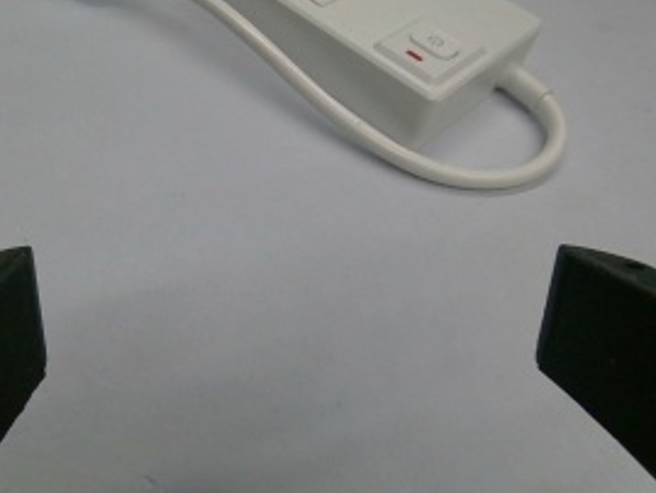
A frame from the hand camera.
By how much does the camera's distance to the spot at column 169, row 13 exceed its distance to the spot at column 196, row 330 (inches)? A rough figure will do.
3 inches
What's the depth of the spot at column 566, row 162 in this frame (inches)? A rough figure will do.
9 inches
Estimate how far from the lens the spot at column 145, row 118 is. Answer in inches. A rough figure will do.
7 inches
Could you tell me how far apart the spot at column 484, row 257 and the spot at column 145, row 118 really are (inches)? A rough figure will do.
5 inches
